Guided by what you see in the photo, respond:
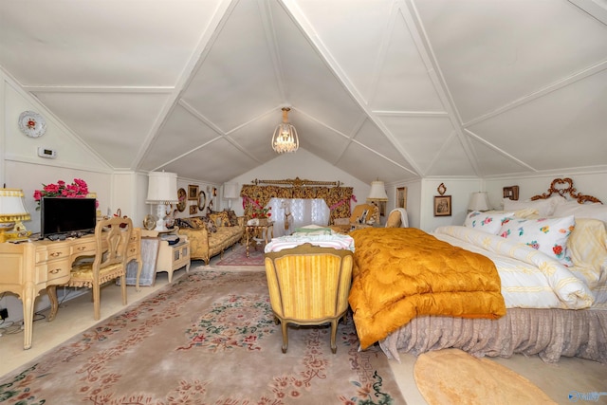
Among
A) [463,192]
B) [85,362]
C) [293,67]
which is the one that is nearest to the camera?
[85,362]

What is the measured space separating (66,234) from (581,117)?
16.9 ft

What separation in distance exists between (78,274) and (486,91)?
15.1 feet

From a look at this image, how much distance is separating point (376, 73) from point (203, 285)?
11.9 feet

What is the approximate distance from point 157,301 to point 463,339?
328 cm

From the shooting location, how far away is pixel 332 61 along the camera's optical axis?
299cm

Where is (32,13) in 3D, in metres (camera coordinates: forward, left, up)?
(2.01, 2.11, 1.47)

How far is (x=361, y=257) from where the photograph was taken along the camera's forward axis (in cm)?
273

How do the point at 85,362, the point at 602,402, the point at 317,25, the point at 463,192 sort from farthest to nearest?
the point at 463,192, the point at 317,25, the point at 85,362, the point at 602,402

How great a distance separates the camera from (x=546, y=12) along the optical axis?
71.6 inches

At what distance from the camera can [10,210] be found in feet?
7.01

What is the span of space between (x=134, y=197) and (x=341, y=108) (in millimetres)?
3481

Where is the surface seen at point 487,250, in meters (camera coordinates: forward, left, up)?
(2.68, -1.91, -0.50)

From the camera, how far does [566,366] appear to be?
2.01m

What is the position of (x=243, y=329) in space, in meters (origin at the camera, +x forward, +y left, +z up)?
(2.53, 0.59, -1.25)

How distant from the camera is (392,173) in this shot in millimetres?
5590

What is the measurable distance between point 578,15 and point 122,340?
4.32 metres

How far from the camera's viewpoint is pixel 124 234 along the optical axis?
299 cm

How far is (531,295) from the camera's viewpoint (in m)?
2.04

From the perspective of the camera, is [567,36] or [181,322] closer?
[567,36]

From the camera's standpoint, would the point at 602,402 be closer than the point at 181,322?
Yes

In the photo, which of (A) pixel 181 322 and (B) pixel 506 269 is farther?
(A) pixel 181 322

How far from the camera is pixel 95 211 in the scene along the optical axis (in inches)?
120
